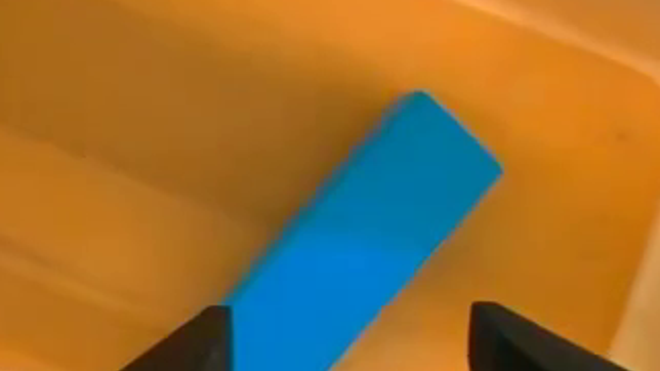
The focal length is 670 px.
Work out how far the orange tray seen at (x=37, y=91) is from the camera's viewpoint. Answer in centimeters.
Answer: 13.8 cm.
Tell me how far into the scene the blue block seen at (x=355, y=257) sits, measured from the camera. Answer in centimeters.
Answer: 13.8 cm.
Are the camera and the point at (x=390, y=287) separated by more than 20 cm?
Answer: Nope.
